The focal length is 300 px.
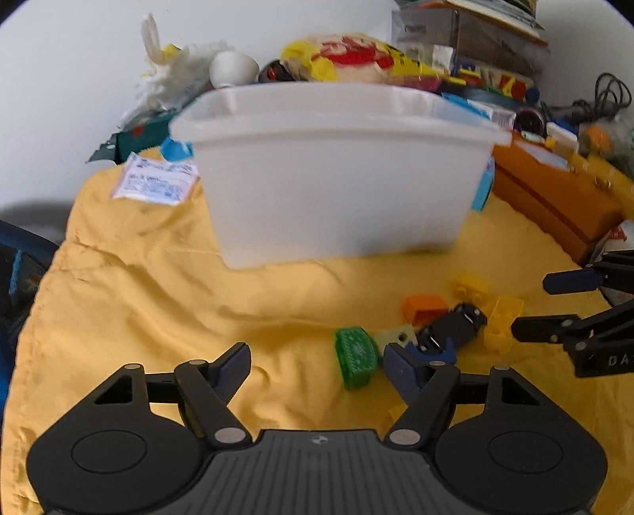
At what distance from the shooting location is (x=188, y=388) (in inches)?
3.11

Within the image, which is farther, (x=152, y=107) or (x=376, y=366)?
(x=152, y=107)

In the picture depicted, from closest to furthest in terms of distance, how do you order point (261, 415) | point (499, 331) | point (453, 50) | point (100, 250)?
point (261, 415) → point (499, 331) → point (100, 250) → point (453, 50)

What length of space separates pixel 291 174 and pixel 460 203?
0.16 metres

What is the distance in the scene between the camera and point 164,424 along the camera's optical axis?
0.193 feet

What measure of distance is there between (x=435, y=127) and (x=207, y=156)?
0.16 metres

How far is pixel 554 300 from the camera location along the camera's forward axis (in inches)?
9.14

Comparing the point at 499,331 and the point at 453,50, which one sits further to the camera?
the point at 453,50

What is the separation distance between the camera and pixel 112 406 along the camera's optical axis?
6.1 cm

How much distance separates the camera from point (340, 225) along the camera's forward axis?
0.24m

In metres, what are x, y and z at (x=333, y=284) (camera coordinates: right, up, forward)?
(0.015, -0.003, 0.245)

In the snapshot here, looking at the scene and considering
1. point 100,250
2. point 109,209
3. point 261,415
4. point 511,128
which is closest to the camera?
point 261,415

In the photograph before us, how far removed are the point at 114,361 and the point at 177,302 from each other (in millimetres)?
72

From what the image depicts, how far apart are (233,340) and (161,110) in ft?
1.63

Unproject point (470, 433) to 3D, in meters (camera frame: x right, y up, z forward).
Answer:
(0.037, -0.036, 0.056)

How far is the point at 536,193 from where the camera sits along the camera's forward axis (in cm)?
32.1

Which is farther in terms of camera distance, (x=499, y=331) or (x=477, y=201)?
(x=477, y=201)

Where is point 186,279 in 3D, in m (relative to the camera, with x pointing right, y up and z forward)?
(-0.113, 0.002, 0.242)

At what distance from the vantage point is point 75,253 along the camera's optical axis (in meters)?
0.25

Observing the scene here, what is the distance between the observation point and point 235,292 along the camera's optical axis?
24.0cm

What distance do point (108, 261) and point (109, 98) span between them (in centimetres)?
50.7

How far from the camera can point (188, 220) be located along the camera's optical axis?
0.31 metres

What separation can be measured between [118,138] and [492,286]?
0.57 meters
